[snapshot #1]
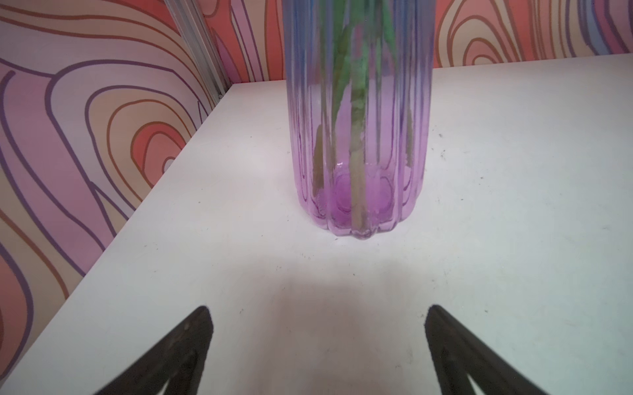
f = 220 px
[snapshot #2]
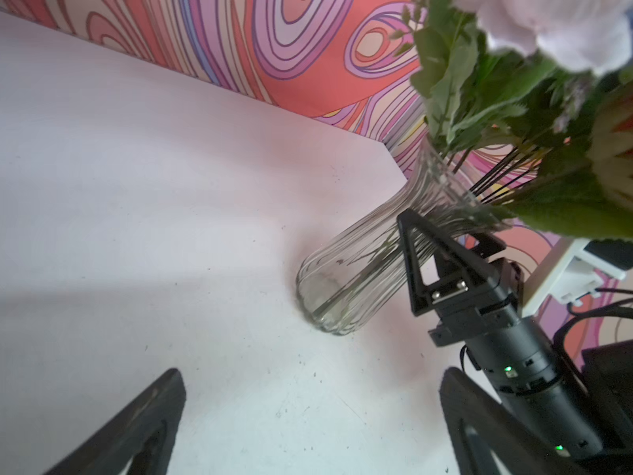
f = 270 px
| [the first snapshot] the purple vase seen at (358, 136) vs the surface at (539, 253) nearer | The purple vase seen at (358, 136). |
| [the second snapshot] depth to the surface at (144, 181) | 0.298 m. |
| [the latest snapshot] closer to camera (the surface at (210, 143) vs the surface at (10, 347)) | The surface at (10, 347). |
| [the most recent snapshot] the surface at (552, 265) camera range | 0.189 m. |
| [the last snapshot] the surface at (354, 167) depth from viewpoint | 0.613 m. |
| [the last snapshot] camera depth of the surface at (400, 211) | 0.250 m. |
